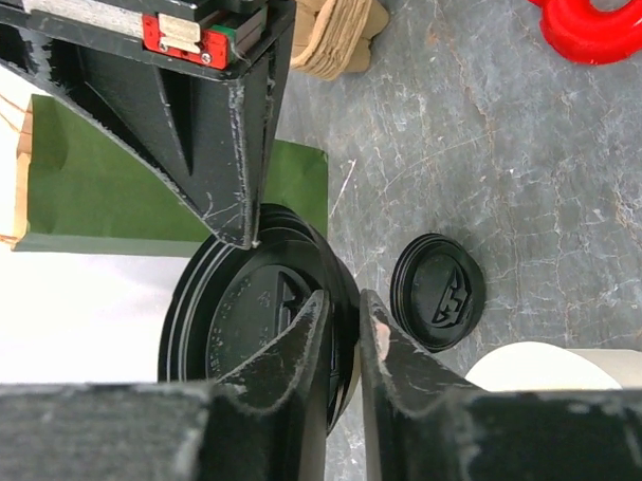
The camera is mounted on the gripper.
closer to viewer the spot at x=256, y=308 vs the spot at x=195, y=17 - the spot at x=195, y=17
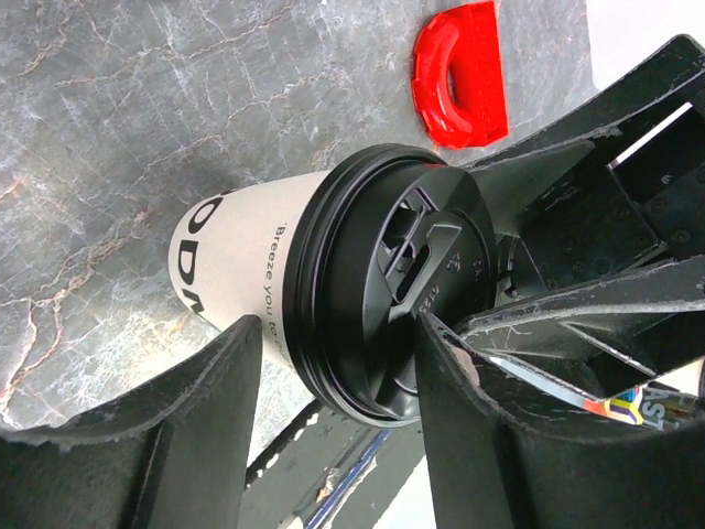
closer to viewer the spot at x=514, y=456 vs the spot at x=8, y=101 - the spot at x=514, y=456
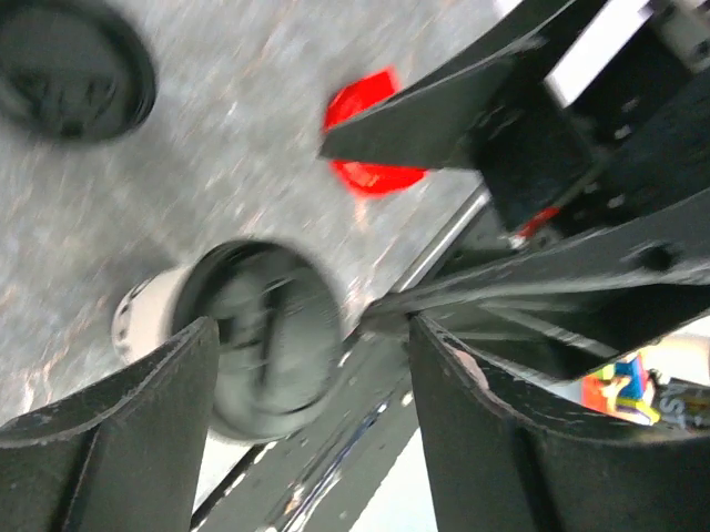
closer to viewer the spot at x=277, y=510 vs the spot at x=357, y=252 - the spot at x=277, y=510
